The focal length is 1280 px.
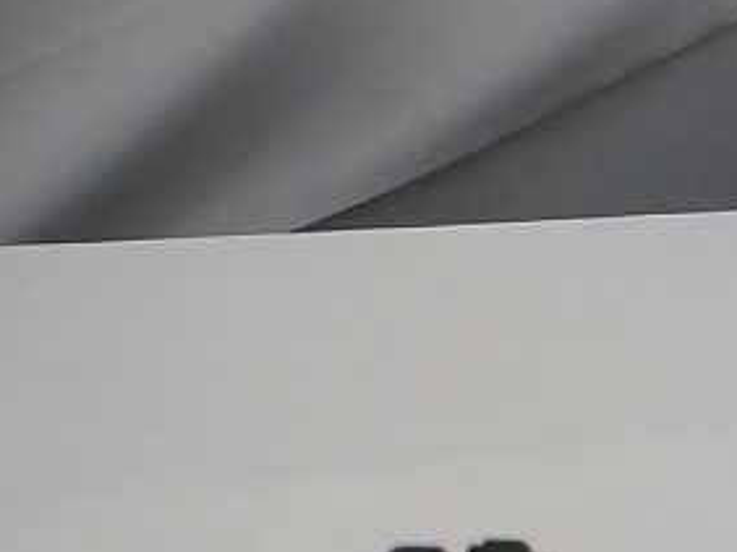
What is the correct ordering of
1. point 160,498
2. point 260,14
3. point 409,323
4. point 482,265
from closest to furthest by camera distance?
point 160,498, point 409,323, point 482,265, point 260,14

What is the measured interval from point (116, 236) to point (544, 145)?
33.2cm

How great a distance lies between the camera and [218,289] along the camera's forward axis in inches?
25.56

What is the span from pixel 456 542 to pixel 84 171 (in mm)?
587

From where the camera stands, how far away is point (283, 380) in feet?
1.833

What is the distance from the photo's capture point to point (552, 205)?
1.011 m

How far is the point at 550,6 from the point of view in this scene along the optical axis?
37.07 inches

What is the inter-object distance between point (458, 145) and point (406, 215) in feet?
0.226

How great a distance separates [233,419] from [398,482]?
0.280 feet

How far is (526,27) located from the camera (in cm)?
94.6

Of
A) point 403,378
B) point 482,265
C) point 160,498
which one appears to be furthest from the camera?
point 482,265

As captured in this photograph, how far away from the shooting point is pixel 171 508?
47.4 centimetres

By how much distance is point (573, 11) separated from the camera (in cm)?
94.6

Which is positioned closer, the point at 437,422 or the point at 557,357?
the point at 437,422

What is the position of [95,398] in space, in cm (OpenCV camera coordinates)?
(-11.5, 5.2, 55.3)

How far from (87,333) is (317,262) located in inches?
5.00

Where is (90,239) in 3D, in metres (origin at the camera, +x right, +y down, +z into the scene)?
(-0.207, -0.027, 0.979)

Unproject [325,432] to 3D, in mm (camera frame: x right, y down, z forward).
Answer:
(-17, 63, 517)

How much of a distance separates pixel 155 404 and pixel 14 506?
83 mm

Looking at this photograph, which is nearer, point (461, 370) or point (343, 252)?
point (461, 370)

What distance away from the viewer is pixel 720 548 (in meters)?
0.427

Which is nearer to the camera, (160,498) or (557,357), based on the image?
(160,498)

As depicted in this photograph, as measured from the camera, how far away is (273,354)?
0.582 metres
